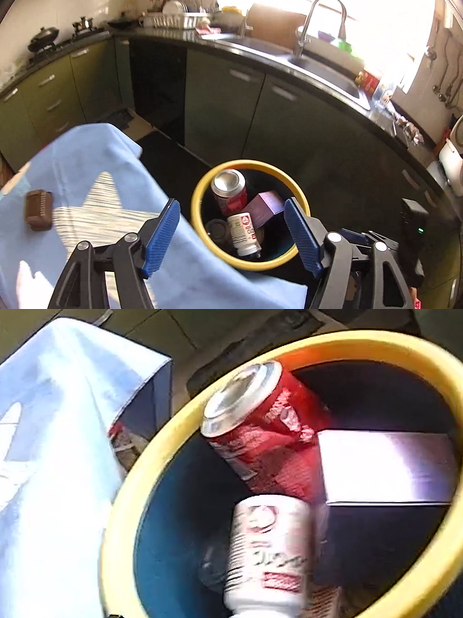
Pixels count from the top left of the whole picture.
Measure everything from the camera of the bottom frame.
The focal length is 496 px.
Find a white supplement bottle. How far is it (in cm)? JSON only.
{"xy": [271, 568], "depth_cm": 27.1}
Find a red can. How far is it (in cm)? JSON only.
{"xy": [265, 427], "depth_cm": 29.2}
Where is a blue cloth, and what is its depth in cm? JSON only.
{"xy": [0, 548], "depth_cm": 24.9}
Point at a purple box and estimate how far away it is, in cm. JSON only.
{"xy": [386, 483], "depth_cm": 24.4}
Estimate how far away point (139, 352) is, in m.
0.498
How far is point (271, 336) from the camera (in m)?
1.693
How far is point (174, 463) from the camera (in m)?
0.332
